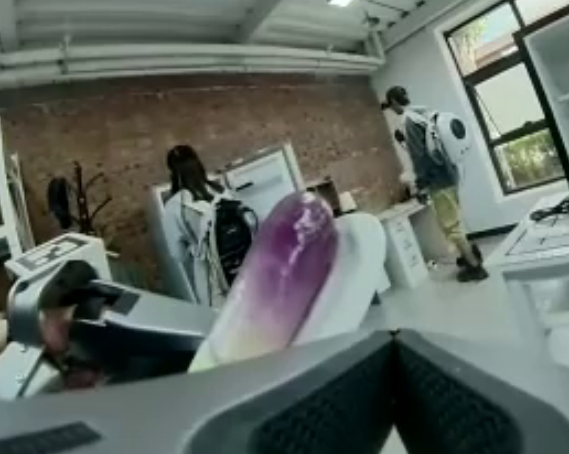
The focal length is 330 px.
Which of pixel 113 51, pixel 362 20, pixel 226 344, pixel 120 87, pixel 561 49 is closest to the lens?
pixel 226 344

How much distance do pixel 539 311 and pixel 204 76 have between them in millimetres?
3149

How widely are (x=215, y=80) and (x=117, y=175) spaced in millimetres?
1227

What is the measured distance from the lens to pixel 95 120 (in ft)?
8.269

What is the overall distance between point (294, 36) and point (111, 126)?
198.9cm

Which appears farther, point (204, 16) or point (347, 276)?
point (204, 16)

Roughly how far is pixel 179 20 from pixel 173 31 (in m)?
0.160

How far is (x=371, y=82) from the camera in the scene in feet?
13.381

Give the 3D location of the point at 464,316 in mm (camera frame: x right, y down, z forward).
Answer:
(1207, 670, 2093)

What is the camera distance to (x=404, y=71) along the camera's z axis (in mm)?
3639

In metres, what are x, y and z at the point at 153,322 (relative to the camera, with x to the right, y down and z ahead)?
(-0.079, 0.057, 0.207)

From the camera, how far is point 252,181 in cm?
218.8

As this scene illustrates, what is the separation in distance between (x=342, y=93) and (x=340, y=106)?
201 mm

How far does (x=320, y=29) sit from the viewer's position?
3310mm

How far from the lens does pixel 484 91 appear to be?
10.160ft

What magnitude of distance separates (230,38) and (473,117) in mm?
2750

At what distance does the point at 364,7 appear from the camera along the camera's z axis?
304.7cm

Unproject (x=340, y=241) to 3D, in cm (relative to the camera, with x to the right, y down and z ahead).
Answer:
(3.4, 0.9, 20.6)

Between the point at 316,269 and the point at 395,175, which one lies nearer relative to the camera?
the point at 316,269

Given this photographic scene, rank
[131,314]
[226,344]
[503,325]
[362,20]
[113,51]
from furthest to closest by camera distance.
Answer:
1. [362,20]
2. [113,51]
3. [503,325]
4. [131,314]
5. [226,344]

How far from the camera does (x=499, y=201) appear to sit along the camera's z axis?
125.59 inches

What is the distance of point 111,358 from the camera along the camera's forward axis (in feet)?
0.711

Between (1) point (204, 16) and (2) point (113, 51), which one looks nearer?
(2) point (113, 51)
